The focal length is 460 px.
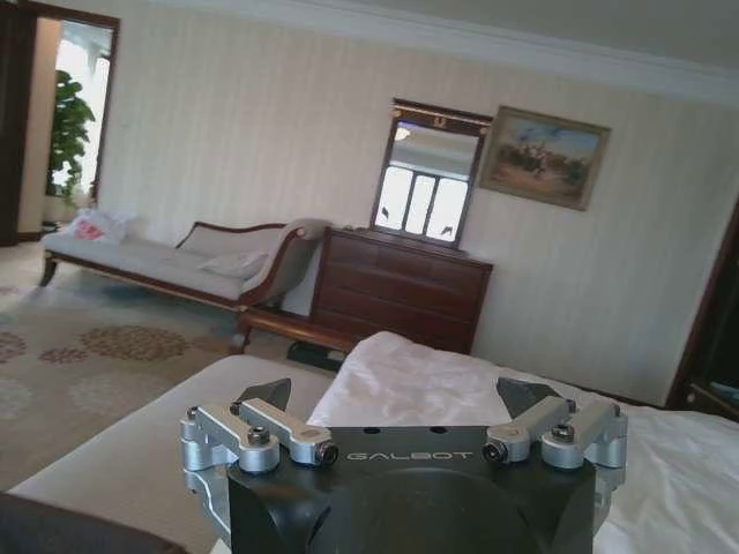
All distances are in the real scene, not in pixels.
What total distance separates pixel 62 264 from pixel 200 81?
1.927 metres

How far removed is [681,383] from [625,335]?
1.632ft

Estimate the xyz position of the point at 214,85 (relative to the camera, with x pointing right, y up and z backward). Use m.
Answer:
(-1.248, 1.560, -3.608)

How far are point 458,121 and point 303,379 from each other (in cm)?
250.0

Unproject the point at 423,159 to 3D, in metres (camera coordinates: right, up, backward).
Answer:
(0.395, 0.920, -3.434)

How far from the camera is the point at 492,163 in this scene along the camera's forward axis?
3399 millimetres

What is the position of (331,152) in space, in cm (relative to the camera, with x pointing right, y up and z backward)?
(-30.4, 100.7, -355.7)

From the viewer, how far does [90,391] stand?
202.5cm

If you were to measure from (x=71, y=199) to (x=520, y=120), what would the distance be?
4576 millimetres

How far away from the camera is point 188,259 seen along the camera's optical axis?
3346 millimetres

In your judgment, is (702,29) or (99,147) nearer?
(702,29)

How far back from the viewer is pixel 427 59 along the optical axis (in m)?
3.375

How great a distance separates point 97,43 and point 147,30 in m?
0.520

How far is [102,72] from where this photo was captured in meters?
3.820

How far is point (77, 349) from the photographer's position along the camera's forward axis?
241.2 centimetres

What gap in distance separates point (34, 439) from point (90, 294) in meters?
1.922

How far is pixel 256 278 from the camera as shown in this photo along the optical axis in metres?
3.017

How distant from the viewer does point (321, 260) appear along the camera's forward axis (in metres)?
3.184

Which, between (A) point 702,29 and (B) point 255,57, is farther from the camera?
(B) point 255,57

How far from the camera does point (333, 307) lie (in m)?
3.218
